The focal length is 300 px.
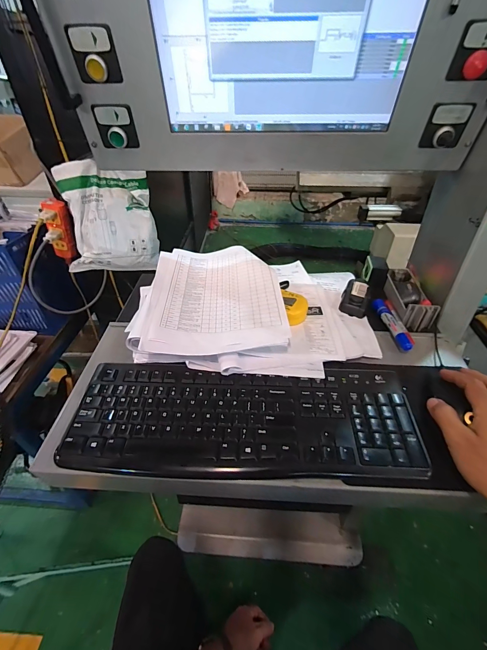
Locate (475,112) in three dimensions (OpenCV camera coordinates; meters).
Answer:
(0.346, -0.315, 0.445)

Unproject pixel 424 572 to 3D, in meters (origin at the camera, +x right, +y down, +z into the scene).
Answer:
(0.674, 0.919, 1.111)

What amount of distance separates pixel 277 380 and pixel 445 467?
217 mm

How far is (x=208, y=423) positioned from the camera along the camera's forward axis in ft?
1.24

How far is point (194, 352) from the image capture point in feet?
1.43

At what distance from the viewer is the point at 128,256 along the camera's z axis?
2.542ft

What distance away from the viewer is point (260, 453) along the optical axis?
1.144 feet

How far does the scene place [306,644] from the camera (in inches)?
39.97

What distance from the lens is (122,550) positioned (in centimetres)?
121.7

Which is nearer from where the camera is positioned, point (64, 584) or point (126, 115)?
point (126, 115)

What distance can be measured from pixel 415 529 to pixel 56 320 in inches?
61.96

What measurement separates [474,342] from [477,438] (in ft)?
3.97

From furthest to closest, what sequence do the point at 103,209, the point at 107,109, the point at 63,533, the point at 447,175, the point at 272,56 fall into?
1. the point at 63,533
2. the point at 103,209
3. the point at 447,175
4. the point at 107,109
5. the point at 272,56

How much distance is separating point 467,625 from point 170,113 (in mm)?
1660

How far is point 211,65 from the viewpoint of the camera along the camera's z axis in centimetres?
41.5

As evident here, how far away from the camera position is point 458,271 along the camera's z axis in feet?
1.66

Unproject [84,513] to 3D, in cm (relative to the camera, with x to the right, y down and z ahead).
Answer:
(-66.1, 78.3, 124.2)

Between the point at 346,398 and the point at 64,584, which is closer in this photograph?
the point at 346,398

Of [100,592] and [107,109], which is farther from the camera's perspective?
[100,592]

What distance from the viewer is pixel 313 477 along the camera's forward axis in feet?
1.13

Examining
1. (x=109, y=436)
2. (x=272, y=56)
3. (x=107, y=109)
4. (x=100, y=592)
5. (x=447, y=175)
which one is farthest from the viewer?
(x=100, y=592)

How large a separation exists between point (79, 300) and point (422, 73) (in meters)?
1.12

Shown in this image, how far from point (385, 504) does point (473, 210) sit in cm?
114.4
